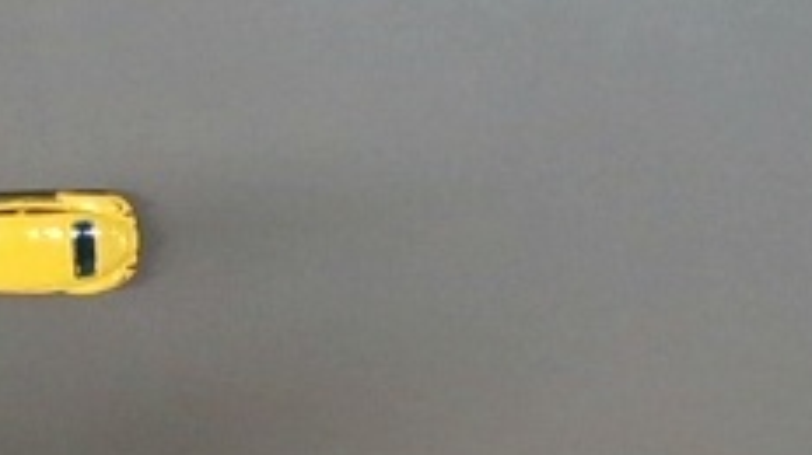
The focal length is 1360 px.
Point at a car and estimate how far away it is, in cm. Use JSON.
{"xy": [22, 246], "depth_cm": 59.2}
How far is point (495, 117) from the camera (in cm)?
61.4
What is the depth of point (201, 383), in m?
0.64
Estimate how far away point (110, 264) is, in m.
0.60
